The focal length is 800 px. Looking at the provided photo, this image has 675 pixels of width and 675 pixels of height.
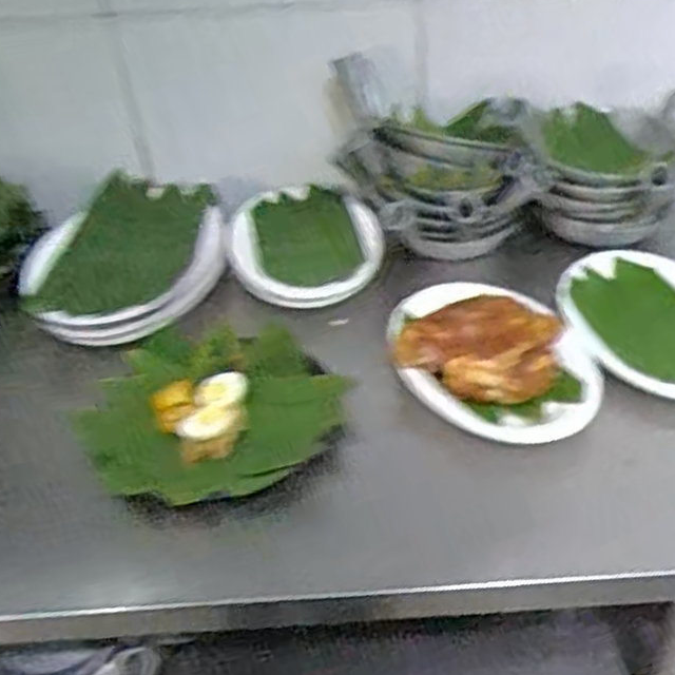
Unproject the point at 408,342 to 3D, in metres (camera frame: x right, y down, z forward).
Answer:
(0.080, 0.006, 0.887)

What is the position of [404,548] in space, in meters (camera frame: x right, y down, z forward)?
(0.061, 0.192, 0.711)

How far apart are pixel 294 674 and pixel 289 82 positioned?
89.6cm

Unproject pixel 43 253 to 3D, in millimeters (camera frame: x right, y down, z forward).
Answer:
(-415, -115, 1209)

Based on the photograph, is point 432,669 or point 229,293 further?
point 229,293

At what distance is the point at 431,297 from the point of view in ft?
3.337

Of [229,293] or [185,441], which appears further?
[229,293]

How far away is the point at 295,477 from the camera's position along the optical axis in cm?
77.9

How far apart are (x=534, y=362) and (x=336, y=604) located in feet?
1.082

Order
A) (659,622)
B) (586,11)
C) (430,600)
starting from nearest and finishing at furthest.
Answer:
1. (430,600)
2. (659,622)
3. (586,11)

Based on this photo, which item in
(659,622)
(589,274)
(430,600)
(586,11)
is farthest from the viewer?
(586,11)

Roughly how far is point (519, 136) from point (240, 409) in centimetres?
52.1

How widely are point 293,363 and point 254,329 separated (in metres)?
0.098

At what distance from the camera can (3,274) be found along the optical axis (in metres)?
1.128

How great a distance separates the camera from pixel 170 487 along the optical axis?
0.792 meters

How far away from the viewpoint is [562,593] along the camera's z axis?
669mm

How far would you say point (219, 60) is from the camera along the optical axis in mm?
1295

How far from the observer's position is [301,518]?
2.482ft

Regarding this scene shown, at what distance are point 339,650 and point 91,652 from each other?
28.2cm

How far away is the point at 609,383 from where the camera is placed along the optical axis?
2.737 feet

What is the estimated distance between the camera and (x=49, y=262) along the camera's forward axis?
1196mm

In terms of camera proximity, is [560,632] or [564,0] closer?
[560,632]

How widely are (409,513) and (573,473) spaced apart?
0.160 meters
